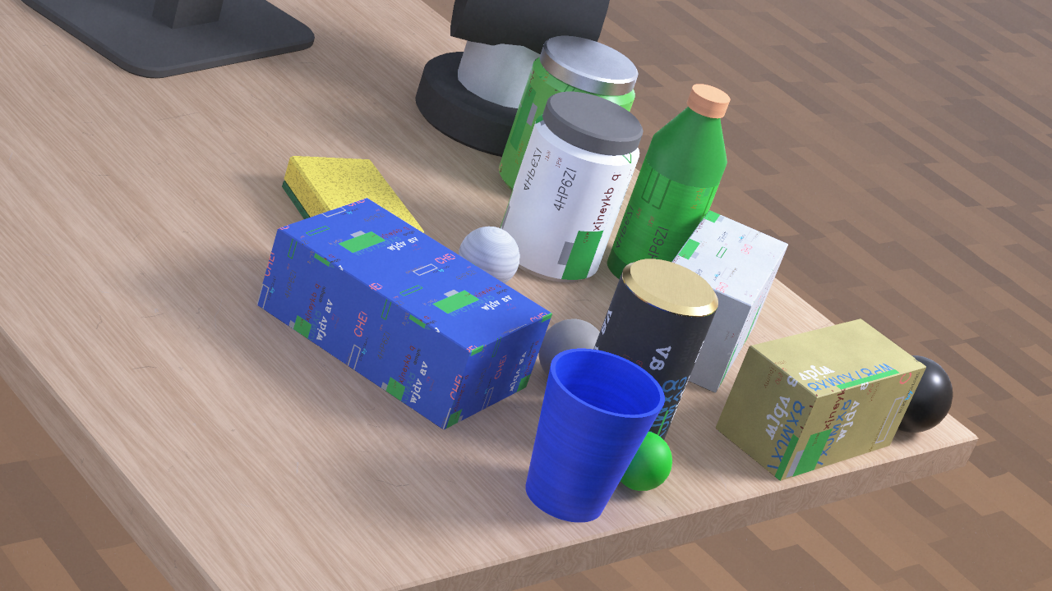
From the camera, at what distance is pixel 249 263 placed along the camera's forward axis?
4.706 ft

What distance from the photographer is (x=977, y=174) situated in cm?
399.8

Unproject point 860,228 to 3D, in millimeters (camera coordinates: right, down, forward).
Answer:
(590, -118, 3598)

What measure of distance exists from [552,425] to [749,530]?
1.440 meters

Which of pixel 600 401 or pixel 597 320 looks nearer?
pixel 600 401

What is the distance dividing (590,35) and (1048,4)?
3.766 m

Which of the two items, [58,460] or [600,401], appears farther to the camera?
[58,460]

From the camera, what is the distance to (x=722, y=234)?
1.527 m

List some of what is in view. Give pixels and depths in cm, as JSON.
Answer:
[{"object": "cup", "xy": [588, 434], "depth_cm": 123.7}, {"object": "ball", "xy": [491, 252], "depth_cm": 147.9}]

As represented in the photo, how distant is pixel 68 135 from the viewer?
1.517 meters

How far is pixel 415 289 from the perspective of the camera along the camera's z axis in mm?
1344

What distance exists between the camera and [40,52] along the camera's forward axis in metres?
1.622

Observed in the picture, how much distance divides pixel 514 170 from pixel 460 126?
80 millimetres

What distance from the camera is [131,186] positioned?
1479mm

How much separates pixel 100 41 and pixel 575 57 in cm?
38.4

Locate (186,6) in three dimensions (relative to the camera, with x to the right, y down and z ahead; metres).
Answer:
(-0.284, -0.243, 1.710)

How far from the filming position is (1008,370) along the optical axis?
3.284 metres

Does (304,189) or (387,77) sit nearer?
(304,189)
